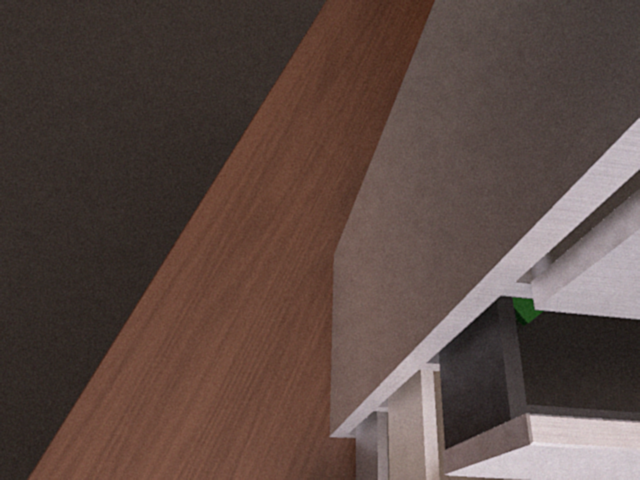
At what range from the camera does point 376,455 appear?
469 mm

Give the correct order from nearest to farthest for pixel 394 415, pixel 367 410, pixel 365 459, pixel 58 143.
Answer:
pixel 394 415
pixel 367 410
pixel 365 459
pixel 58 143

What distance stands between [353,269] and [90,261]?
1.08 metres

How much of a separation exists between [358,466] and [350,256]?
0.19 meters

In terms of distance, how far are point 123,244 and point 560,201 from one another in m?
1.40

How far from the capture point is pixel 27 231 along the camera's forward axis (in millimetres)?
1441

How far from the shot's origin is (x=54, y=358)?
1.31 meters

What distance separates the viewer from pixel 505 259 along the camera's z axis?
22.4 cm

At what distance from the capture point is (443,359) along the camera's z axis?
13.42 inches

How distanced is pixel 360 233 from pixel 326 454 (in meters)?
0.21

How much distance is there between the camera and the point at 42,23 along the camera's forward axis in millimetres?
1751

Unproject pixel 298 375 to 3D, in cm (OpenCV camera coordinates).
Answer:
(-2.1, 13.4, 58.4)

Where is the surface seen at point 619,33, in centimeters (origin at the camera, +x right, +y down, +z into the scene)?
(8.3, -5.7, 16.4)

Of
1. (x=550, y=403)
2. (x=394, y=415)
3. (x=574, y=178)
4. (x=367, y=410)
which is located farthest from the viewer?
(x=367, y=410)

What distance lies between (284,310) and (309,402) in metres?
0.10

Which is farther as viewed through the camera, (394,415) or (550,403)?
(394,415)

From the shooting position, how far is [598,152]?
16.8 cm

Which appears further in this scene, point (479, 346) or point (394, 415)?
point (394, 415)

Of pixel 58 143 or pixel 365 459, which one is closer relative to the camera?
pixel 365 459

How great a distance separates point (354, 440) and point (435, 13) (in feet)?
1.28

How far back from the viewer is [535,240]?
0.691 ft

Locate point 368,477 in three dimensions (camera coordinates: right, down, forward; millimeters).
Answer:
(40, 196, 488)

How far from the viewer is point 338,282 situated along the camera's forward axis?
60.2cm
